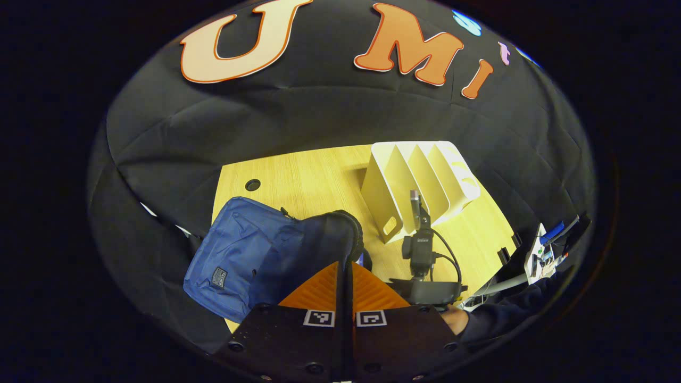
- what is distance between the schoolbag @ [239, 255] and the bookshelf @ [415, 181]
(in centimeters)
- The bookshelf @ [415, 181] lies at a distance from the schoolbag @ [239, 255] of about 48cm.
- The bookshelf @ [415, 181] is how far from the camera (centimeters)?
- Along the camera's viewing axis, the bookshelf @ [415, 181] is 42cm out.
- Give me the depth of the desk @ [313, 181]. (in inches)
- The desk @ [313, 181] sits 23in from the camera.
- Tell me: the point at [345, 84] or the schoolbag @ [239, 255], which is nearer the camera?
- Between the schoolbag @ [239, 255] and the point at [345, 84], the nearer to the camera turns out to be the schoolbag @ [239, 255].
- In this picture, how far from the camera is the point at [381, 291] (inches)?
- The estimated depth of the point at [381, 291] from the camera is 4in.
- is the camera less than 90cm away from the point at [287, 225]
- Yes
